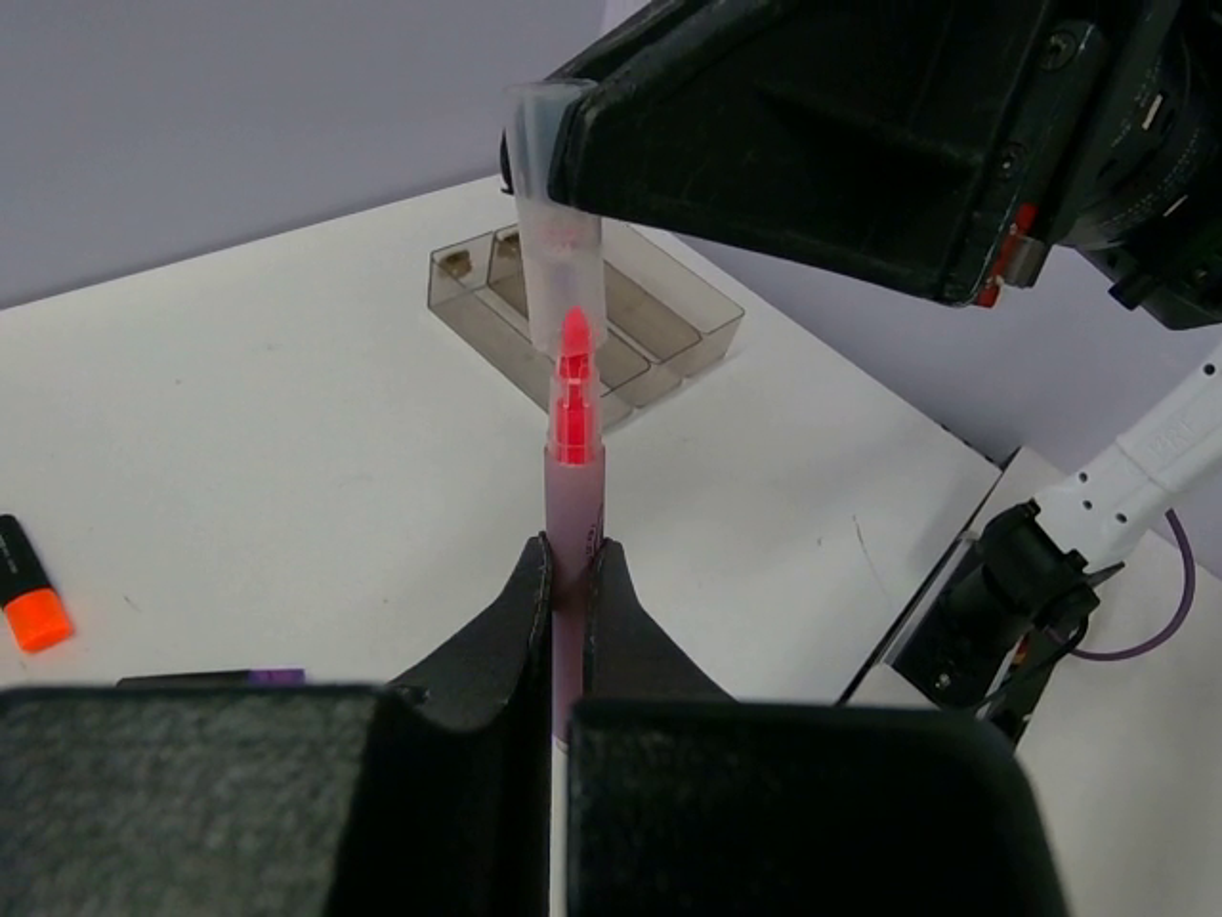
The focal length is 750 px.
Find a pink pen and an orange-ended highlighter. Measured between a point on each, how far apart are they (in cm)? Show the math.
Pink pen: at (575, 459), depth: about 13.2 cm
Orange-ended highlighter: at (31, 606), depth: about 45.5 cm
Offset in the image plane: about 36.1 cm
Depth offset = 45.5 - 13.2 = 32.3 cm
Straight-line distance = sqrt(offset in the image plane^2 + depth offset^2) = sqrt(36.1^2 + 32.3^2) = 48.4 cm
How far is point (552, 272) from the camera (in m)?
0.12
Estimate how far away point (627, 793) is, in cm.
3.1
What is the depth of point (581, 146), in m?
0.10
